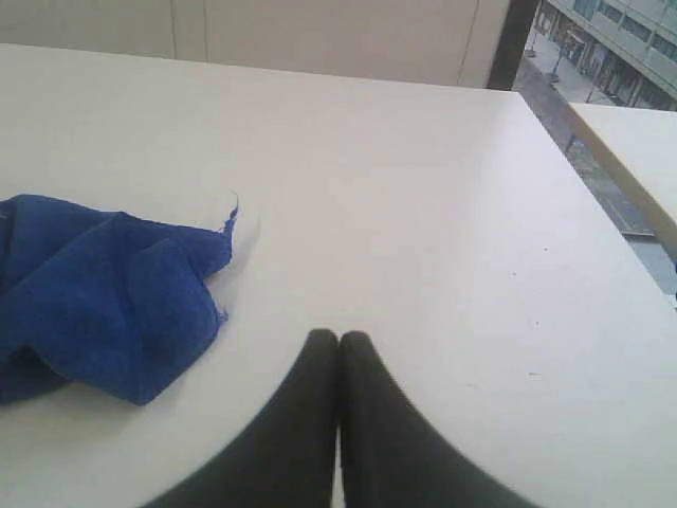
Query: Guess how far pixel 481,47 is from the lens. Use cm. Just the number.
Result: 107.7
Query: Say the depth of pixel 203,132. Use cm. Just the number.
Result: 54.4
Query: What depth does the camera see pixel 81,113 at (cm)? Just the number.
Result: 55.3
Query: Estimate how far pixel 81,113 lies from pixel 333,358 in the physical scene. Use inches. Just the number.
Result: 21.5
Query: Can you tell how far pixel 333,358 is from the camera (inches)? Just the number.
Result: 4.0
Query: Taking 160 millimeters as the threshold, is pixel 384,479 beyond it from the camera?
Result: No
